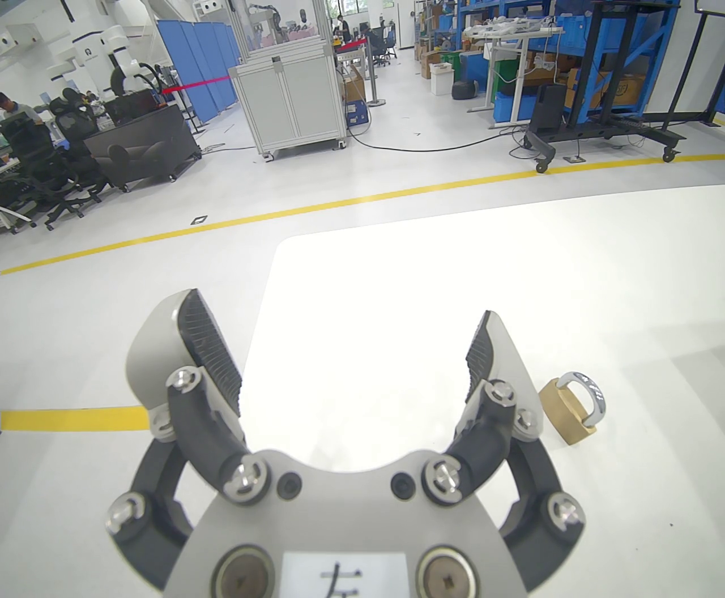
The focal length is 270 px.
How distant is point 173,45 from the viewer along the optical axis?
4904 millimetres

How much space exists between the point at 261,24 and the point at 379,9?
191.02 inches

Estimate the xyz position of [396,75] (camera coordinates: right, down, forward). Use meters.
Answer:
(0.948, -4.857, 5.663)

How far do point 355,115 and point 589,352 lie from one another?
396.9 centimetres

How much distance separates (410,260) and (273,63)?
3009 millimetres

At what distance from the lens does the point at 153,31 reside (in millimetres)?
4512

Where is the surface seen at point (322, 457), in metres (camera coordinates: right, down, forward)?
(-0.027, 0.139, 0.235)

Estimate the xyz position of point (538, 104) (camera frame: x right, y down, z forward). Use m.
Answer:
(1.342, -1.401, 1.837)

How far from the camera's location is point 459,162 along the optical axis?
2199 mm

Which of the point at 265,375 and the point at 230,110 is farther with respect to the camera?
the point at 230,110

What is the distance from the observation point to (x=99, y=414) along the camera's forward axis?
113.4 cm

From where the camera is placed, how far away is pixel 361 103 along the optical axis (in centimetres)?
331.6

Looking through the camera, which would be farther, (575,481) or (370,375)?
(370,375)

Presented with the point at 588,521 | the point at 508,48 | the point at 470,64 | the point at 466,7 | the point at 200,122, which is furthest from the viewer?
the point at 200,122

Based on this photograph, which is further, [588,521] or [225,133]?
[225,133]

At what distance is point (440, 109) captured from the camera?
11.261 ft

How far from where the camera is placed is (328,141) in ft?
10.361

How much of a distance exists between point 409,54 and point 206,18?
5031 millimetres

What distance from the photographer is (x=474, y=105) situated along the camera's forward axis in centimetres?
334.0

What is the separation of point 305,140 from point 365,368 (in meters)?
3.219

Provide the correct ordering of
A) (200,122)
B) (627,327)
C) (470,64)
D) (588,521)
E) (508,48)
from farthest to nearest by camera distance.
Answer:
(200,122) > (470,64) > (508,48) > (627,327) > (588,521)

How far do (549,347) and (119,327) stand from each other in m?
1.995

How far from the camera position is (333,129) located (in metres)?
2.834
